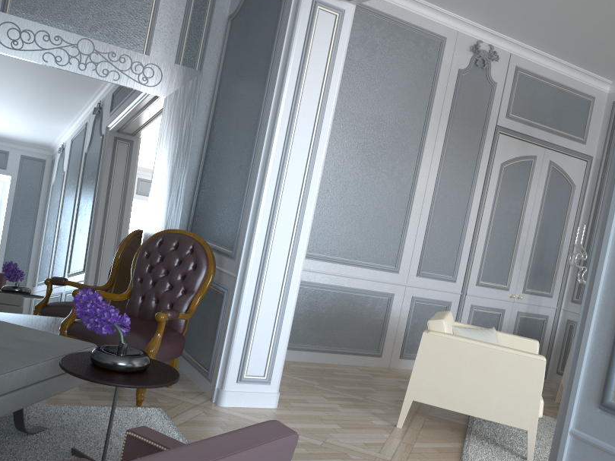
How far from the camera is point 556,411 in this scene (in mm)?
4857

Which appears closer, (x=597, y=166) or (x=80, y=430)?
(x=80, y=430)

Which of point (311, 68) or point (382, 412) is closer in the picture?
point (311, 68)

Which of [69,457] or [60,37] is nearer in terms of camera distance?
[69,457]

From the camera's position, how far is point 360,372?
192 inches

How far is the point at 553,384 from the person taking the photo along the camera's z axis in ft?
19.3

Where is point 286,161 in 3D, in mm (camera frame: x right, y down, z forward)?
(-109, -355, 3464)

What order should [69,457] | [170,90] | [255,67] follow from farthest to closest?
1. [170,90]
2. [255,67]
3. [69,457]

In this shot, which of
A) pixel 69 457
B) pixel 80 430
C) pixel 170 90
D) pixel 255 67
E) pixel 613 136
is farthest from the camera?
pixel 613 136

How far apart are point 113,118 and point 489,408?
2670mm

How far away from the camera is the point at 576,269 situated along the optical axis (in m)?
6.03

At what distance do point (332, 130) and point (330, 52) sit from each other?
125cm

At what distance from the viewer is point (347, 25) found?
11.7ft

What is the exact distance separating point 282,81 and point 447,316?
170 centimetres

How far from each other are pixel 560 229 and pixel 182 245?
3723 millimetres

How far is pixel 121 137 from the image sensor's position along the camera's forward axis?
3974 mm

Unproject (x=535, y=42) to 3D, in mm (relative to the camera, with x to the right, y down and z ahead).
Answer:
(1807, -1494, 5302)

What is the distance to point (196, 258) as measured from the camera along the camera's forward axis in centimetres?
363

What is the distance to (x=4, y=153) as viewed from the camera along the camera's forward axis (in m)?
3.67

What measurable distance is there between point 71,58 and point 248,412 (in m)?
2.19

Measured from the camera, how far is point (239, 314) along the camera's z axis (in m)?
3.46

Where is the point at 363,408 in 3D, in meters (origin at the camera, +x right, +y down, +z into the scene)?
(0.33, 1.04, 3.94)

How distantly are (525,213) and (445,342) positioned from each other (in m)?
2.48
